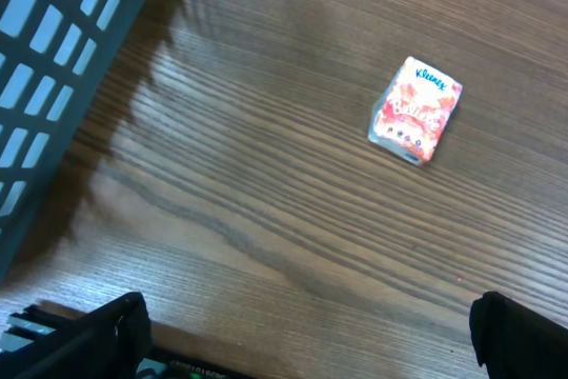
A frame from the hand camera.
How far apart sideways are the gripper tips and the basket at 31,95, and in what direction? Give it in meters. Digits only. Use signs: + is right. -0.171
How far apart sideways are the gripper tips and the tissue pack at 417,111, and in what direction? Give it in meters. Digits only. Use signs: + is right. +0.082
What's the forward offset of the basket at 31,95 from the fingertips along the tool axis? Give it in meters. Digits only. 0.136
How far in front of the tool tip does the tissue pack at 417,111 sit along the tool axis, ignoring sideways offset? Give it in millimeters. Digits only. 207
